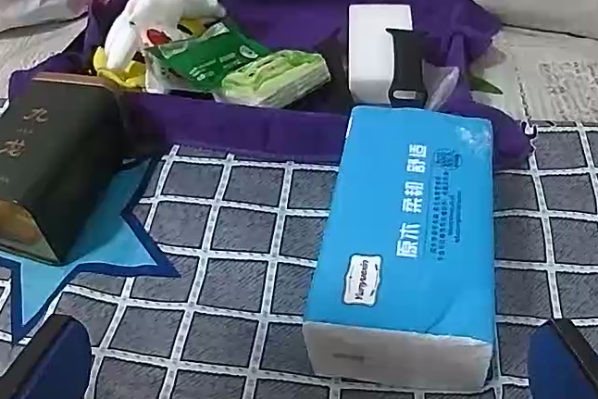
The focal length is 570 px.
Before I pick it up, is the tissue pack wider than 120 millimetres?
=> no
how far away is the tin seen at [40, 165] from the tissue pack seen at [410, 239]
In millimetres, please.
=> 222 millimetres
